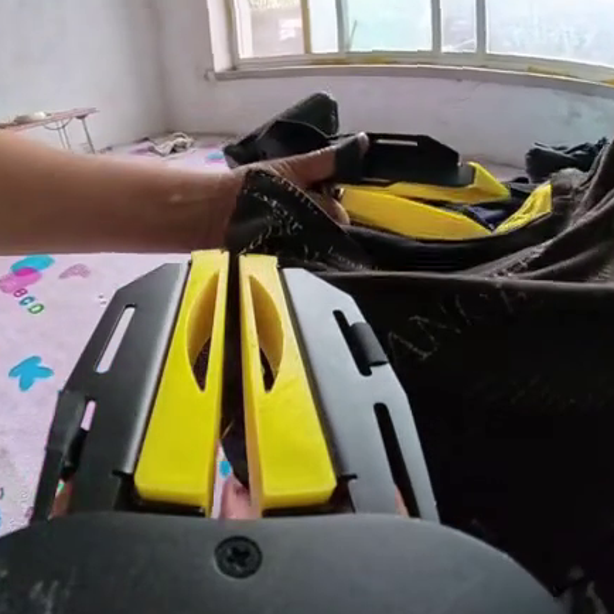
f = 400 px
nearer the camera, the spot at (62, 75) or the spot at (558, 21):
spot at (558, 21)
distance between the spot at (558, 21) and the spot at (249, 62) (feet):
8.7
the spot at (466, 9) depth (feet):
7.7
